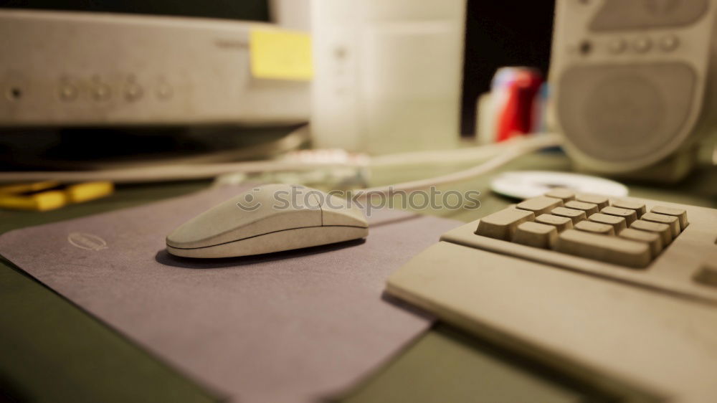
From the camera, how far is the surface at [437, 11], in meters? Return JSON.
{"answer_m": 0.582}
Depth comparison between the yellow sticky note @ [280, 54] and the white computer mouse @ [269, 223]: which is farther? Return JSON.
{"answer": "yellow sticky note"}
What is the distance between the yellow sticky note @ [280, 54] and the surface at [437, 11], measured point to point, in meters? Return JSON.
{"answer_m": 0.184}
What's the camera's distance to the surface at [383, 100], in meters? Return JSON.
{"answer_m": 0.603}
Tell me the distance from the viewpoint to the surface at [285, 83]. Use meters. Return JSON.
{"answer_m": 0.526}
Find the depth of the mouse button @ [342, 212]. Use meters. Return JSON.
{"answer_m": 0.307}
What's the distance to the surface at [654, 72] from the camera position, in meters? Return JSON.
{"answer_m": 0.442}
